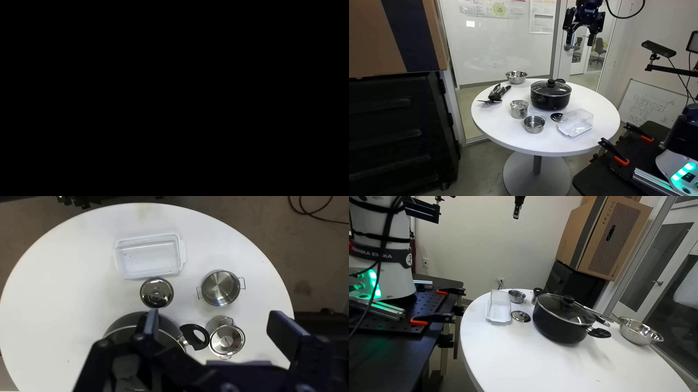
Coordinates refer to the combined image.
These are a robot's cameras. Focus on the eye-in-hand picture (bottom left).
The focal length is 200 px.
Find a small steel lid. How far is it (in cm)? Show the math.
Location: (156, 293)
Endpoints: (139, 293), (174, 293)
Apparent span = 174 - 139 = 35 px
True span ≈ 9.2 cm
Depth = focal length · true span / apparent span = 200 · 9.2 / 35 = 52.6 cm
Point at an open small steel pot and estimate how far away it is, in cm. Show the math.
Location: (220, 288)
Endpoints: (202, 280), (238, 295)
Apparent span = √((238 - 202)² + (295 - 280)²) = 39 px
True span ≈ 10.3 cm
Depth = focal length · true span / apparent span = 200 · 10.3 / 39 = 52.8 cm
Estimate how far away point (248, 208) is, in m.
1.17
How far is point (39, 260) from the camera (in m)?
0.52
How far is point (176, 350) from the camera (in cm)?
9.7
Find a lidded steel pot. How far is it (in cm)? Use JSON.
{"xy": [227, 340], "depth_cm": 54.1}
